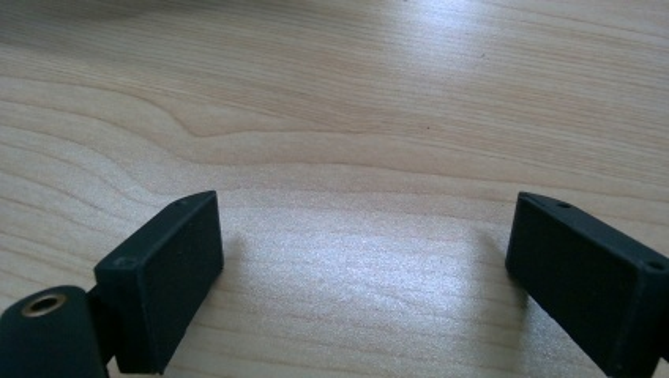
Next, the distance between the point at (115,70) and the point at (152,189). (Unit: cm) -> 6.3
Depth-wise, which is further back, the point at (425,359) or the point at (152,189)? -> point at (152,189)
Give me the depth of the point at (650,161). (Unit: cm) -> 11.7
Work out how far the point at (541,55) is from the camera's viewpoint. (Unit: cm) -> 14.2
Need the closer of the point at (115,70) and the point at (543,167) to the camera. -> point at (543,167)
